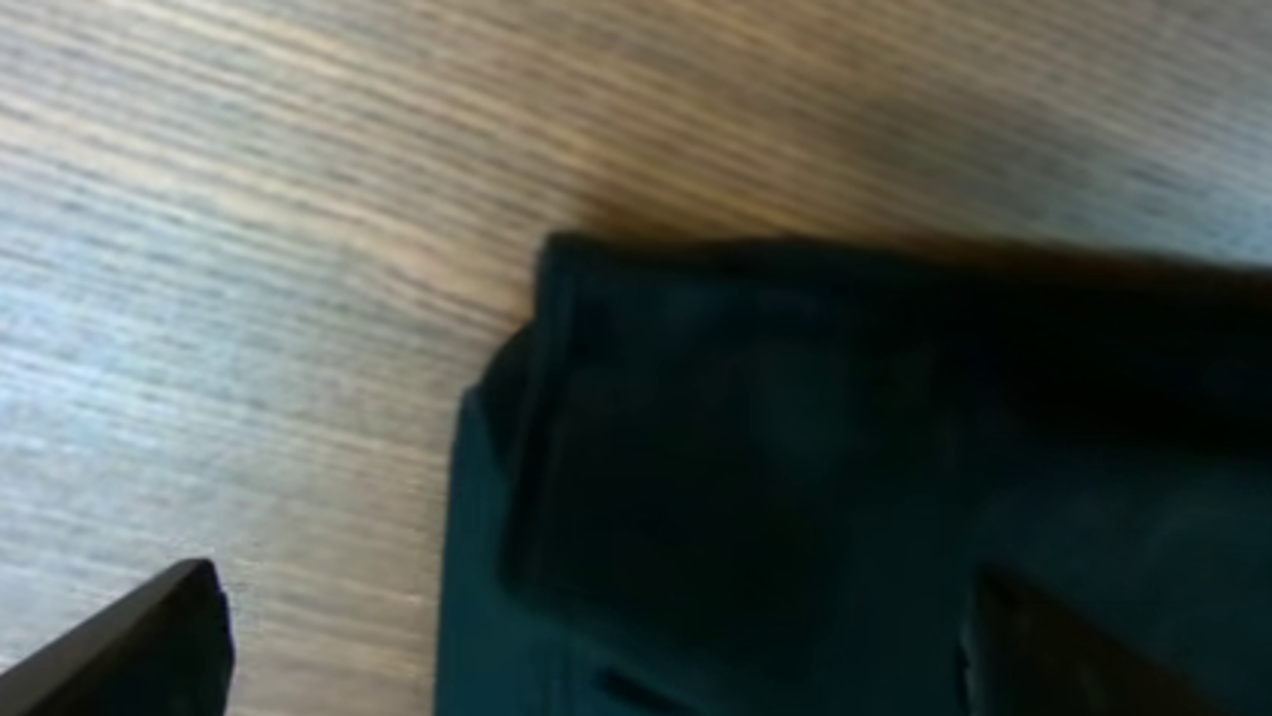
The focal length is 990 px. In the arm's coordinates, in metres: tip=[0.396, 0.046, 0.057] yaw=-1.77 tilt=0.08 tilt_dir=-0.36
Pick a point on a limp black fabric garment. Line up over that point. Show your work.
Limp black fabric garment: at (793, 424)
Going straight down, the gripper lands at: (592, 338)
Error right in the image ≈ 0.031 m
Error up in the image ≈ -0.014 m
Image right, in the arm's axes = (cos(yaw), sin(yaw)) = (cos(-1.77), sin(-1.77)) = (-0.198, -0.980)
Image up, in the arm's axes = (-sin(yaw), cos(yaw)) = (0.980, -0.198)
Move = error right × image right + error up × image up = 0.031 × (-0.198, -0.980) + (-0.014) × (0.980, -0.198) = (-0.020, -0.028) m
Goal = tip + move = (0.396, 0.046) + (-0.020, -0.028) = (0.376, 0.018) m
Distance to move = √((-0.020)² + (-0.028)²) = 0.034 m
Lined up to begin with (within 0.02 m)? 0.034 ≥ 0.02, so no
